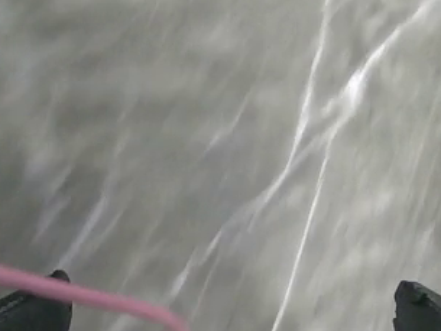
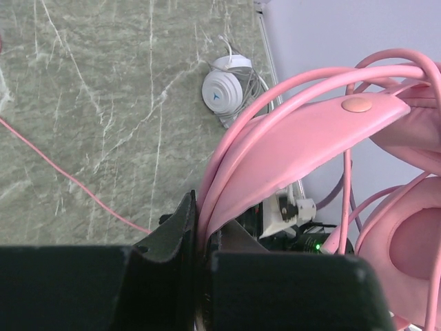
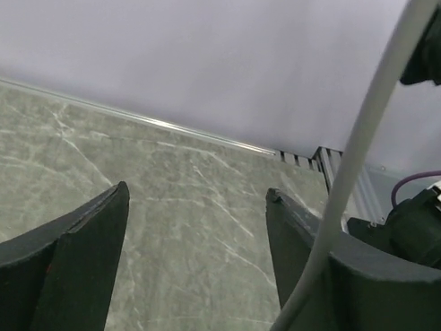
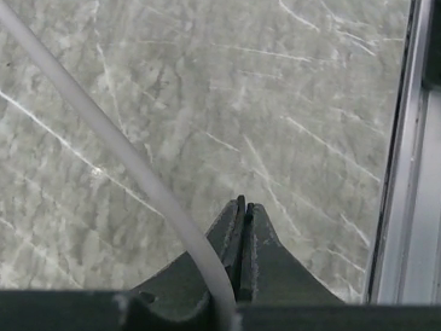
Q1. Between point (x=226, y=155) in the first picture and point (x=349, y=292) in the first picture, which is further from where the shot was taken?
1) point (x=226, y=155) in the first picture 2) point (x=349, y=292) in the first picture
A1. 2

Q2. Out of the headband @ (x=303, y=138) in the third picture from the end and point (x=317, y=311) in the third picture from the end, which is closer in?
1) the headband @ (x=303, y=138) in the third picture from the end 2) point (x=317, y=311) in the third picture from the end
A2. 2

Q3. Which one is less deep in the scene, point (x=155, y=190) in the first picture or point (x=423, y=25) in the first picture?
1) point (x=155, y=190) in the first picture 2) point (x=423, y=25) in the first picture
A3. 1

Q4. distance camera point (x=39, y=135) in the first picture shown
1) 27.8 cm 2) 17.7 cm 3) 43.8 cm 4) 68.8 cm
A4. 2

